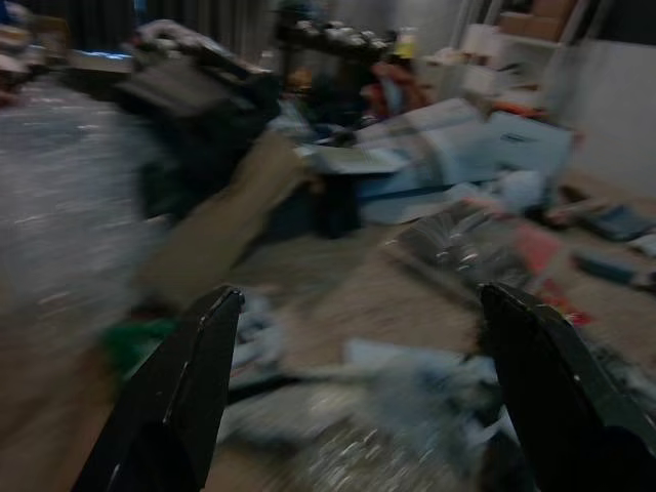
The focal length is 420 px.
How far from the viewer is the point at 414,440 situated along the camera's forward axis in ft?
0.591

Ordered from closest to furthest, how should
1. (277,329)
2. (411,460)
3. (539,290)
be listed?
(411,460)
(277,329)
(539,290)

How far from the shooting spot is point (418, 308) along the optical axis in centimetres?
28.0

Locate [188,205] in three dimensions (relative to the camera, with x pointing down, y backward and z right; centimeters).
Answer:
(-2.5, -26.3, -9.1)

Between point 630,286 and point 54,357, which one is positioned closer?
point 54,357

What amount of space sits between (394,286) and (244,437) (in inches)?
6.27

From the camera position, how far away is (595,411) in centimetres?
6.5

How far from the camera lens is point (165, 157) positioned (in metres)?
0.270

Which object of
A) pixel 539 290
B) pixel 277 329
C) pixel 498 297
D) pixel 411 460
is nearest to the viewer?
pixel 498 297

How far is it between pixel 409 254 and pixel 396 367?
126 mm

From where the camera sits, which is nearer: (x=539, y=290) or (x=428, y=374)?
(x=428, y=374)

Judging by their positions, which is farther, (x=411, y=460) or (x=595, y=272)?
(x=595, y=272)

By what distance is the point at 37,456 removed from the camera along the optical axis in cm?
15.4

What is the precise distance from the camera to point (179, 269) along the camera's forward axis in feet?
0.727

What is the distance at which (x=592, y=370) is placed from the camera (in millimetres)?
72

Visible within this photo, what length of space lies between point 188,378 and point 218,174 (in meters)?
0.225

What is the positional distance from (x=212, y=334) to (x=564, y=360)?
6.6 centimetres

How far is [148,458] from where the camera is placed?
0.061m

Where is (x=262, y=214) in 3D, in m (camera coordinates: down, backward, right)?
(-0.019, -0.267, -0.044)

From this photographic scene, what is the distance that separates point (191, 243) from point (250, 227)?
4.0 centimetres

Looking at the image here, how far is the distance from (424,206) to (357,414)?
0.289 meters

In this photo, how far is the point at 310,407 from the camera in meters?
0.185

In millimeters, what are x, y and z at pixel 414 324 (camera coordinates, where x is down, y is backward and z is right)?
(50, -264, 52)
